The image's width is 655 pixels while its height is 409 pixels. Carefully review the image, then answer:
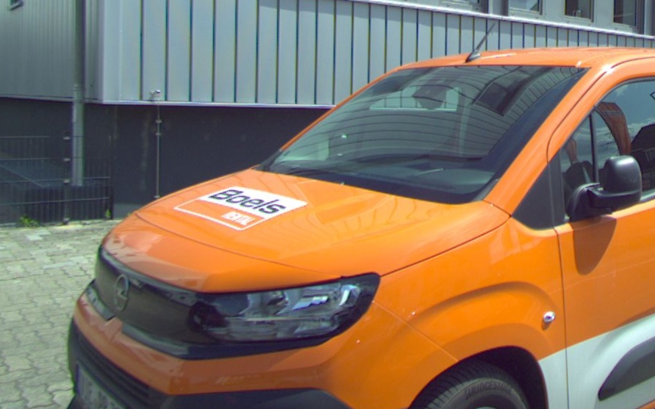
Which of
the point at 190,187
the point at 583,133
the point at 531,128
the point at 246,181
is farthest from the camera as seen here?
the point at 190,187

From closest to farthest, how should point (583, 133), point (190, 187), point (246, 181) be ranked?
point (583, 133) → point (246, 181) → point (190, 187)

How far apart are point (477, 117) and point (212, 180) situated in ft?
5.83

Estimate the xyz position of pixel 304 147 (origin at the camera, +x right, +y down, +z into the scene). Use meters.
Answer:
(-0.10, -0.28, 3.72)

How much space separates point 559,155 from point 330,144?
1550 millimetres

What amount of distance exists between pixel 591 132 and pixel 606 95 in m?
0.23

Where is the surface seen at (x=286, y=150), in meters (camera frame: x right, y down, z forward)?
(-0.19, -0.27, 3.74)

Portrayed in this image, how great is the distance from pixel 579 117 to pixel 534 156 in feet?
1.02

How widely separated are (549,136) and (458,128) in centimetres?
183

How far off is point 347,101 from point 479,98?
93 cm

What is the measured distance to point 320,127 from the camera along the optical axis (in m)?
3.73

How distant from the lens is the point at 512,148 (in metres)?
2.67

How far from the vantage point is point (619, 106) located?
2735mm

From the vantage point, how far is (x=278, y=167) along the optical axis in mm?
3551

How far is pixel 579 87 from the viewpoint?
9.11 ft

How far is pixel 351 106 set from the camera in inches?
149

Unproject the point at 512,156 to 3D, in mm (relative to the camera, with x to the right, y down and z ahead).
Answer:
(676, -164, 2597)

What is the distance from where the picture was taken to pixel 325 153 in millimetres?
3739

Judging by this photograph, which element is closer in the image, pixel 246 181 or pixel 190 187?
pixel 246 181

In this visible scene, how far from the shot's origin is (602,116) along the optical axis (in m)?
2.68

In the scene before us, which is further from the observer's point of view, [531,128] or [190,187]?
[190,187]

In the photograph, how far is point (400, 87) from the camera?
156 inches

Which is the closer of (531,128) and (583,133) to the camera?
(531,128)
